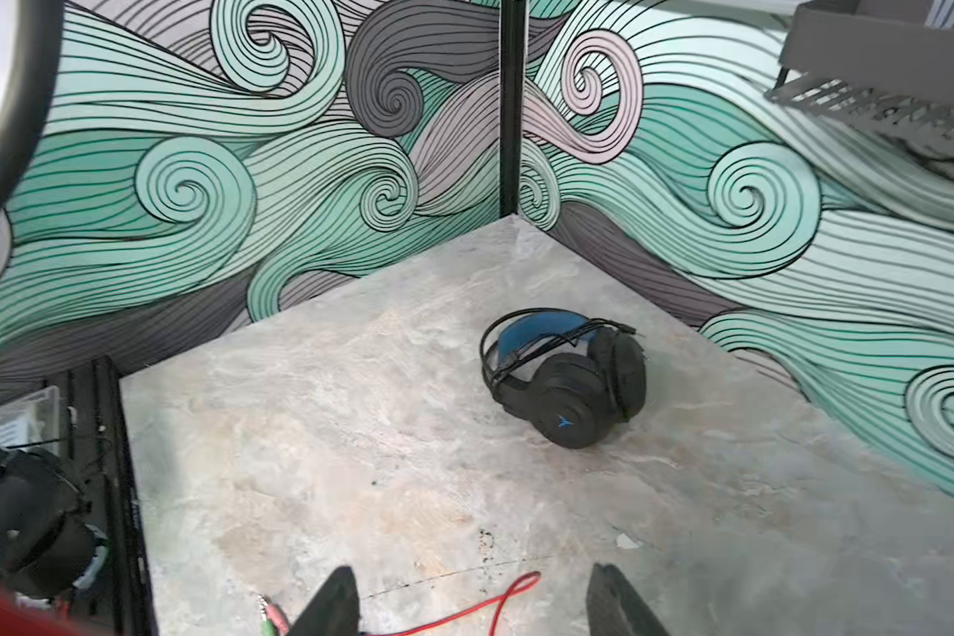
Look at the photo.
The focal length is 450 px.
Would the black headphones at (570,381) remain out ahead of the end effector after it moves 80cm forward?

No

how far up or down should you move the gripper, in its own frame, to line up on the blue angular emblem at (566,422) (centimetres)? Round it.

down: 21

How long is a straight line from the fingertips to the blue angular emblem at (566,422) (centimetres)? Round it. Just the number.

41

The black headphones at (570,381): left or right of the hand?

right

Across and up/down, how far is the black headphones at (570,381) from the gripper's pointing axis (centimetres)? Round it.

right: 11 and down: 17

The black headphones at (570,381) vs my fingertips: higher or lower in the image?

Higher

